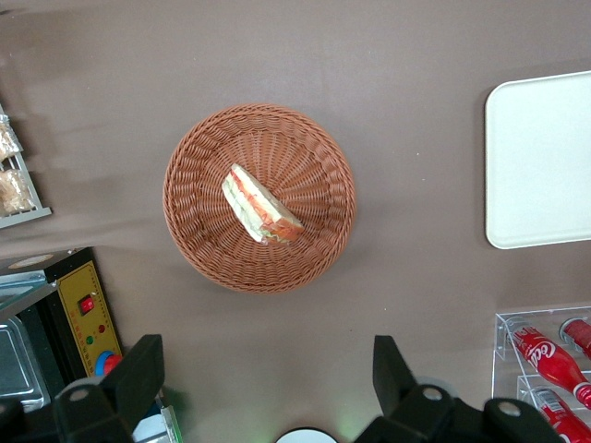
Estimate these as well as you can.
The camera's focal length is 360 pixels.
Is the sandwich at <261, 205> nearer the camera than the basket at <199, 232>, or is it the reverse?
(1) the basket
(2) the sandwich
Answer: (2) the sandwich
what is distance of the spot at pixel <448, 226> to the camera
(1) 60 cm
(2) 110 cm
(3) 33 cm
(4) 18 cm
Answer: (1) 60 cm
please estimate depth for the tray at <545, 156>
(1) 254 cm
(2) 540 cm
(3) 56 cm
(4) 120 cm
Answer: (3) 56 cm
The sandwich at <261, 205> is how far from the tray at <545, 156>?
(1) 45 cm
(2) 82 cm
Answer: (1) 45 cm
